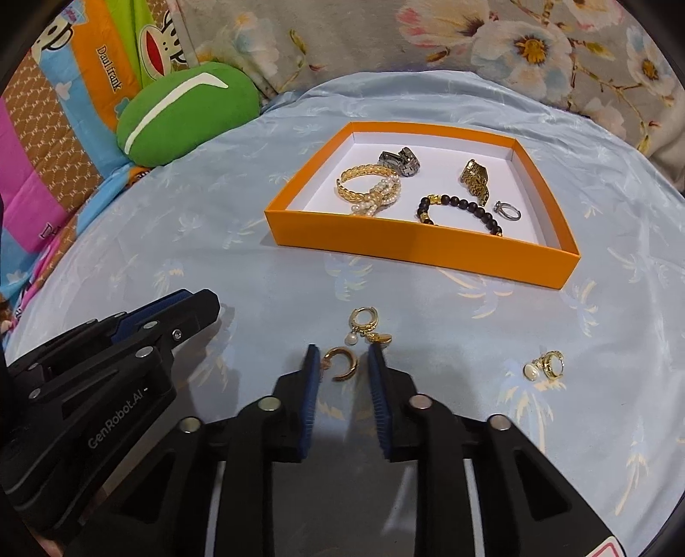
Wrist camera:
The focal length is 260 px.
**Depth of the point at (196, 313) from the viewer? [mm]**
Roughly 115 millimetres.

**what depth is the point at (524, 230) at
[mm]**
The camera is 171 millimetres from the point at (524, 230).

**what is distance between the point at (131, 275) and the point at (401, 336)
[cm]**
Looks like 25.4 centimetres.

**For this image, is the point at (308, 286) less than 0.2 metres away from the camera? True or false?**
True.

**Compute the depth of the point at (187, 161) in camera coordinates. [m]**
Around 0.389 metres.

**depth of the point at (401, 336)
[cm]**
Maybe 13.1 centimetres.

